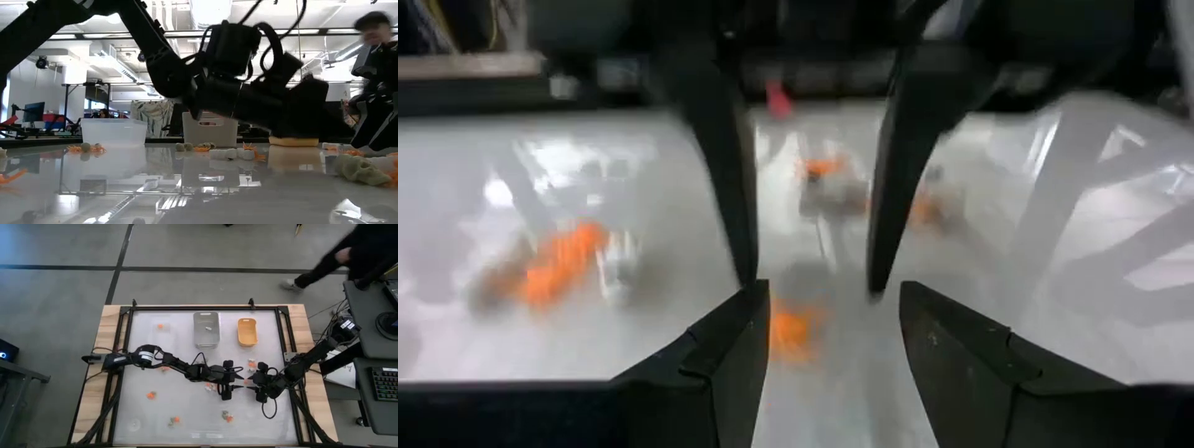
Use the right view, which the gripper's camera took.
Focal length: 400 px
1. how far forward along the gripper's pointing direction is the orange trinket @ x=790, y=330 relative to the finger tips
0.9 inches
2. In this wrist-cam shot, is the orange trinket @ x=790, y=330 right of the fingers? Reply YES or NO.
NO
